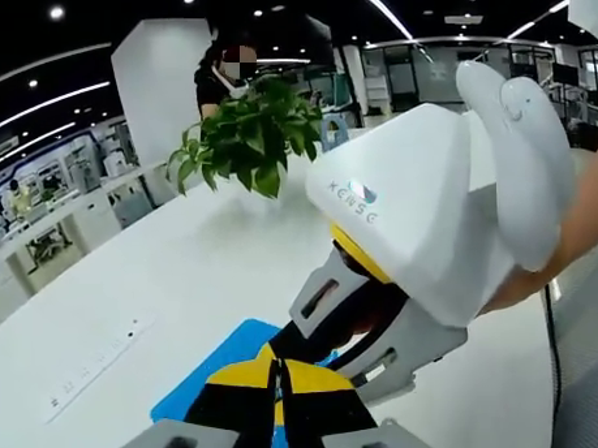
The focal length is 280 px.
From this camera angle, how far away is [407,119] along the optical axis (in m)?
0.070

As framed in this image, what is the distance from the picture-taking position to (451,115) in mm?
64

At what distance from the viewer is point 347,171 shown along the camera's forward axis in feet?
0.237

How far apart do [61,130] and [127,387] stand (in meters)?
5.469

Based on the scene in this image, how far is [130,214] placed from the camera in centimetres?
300.1

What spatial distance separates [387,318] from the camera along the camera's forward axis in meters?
0.120

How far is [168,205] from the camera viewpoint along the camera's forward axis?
3.289 feet

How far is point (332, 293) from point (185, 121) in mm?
2926

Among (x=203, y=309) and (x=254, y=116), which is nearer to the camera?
(x=203, y=309)

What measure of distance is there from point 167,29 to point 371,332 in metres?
3.228

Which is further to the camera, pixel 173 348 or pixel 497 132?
pixel 173 348

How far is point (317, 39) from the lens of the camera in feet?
5.591

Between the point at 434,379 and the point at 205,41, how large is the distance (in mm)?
3476

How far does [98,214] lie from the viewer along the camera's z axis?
197.3 cm

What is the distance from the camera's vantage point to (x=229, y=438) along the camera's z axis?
5.0 centimetres

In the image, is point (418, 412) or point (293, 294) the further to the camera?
point (293, 294)

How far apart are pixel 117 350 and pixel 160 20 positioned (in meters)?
3.107

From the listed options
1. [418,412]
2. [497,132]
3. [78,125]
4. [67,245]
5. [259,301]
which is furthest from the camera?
[78,125]

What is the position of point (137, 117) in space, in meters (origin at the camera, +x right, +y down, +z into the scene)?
(-1.884, -1.262, 2.660)

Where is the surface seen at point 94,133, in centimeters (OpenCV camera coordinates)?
(-375.2, -169.6, 384.9)

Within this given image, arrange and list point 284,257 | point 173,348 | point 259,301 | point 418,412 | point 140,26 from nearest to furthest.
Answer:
point 418,412
point 173,348
point 259,301
point 284,257
point 140,26

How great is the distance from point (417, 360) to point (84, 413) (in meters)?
0.423

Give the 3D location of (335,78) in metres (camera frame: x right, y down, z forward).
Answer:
(0.270, -1.019, 1.735)
